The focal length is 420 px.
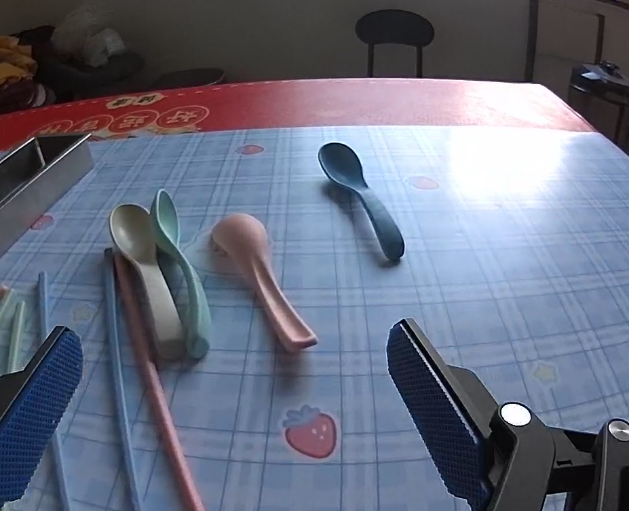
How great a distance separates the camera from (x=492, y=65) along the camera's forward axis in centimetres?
127.5

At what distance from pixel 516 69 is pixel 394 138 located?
1182 millimetres

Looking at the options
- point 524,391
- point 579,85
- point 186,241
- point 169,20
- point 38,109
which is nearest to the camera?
point 524,391

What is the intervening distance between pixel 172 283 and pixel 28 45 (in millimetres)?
1119

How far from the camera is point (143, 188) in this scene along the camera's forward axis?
14.56 inches

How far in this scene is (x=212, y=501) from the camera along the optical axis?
15.7 cm

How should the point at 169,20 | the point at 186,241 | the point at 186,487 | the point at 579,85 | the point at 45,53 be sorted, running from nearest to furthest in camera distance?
the point at 186,487 < the point at 186,241 < the point at 45,53 < the point at 579,85 < the point at 169,20

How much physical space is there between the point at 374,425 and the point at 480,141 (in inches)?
14.22

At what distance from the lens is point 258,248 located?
0.274 metres

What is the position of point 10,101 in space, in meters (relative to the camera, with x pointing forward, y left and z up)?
(0.744, 0.701, 0.360)

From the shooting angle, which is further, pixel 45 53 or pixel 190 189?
pixel 45 53

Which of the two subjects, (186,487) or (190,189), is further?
(190,189)

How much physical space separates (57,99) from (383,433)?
1175 mm

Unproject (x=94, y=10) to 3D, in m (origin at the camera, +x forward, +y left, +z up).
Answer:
(0.931, 0.604, 0.707)

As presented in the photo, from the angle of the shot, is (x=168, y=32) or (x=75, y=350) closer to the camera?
(x=75, y=350)

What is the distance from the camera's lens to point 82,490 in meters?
0.152

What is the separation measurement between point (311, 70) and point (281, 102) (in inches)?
32.52

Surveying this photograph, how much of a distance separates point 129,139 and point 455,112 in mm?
420

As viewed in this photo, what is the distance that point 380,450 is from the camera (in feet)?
0.589

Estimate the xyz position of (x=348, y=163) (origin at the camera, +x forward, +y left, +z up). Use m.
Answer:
(0.366, -0.031, 0.081)

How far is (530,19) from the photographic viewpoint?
3.822 feet

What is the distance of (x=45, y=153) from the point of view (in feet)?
1.340

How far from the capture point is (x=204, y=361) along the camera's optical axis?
0.219m
